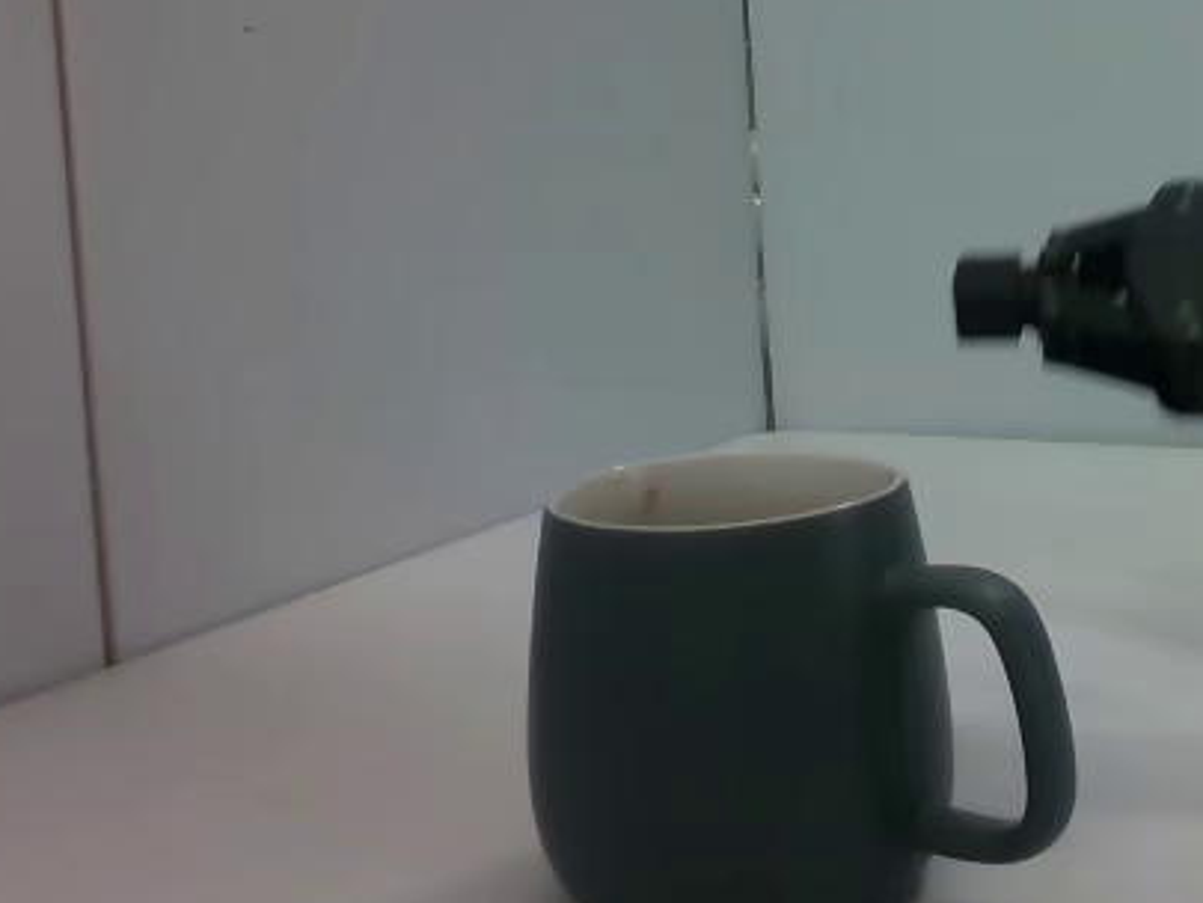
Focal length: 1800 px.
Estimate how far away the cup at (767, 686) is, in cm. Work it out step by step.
Physical size ≈ 10.8 cm
Opposite edges: (533, 686), (1058, 686)
Size in pixels = 1058 - 533 = 525 px
Distance = focal length * physical size / size in pixels = 1800 * 10.8 / 525 = 37.0 cm
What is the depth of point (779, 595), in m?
0.358
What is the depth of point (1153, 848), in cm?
39.8
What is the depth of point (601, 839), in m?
0.365
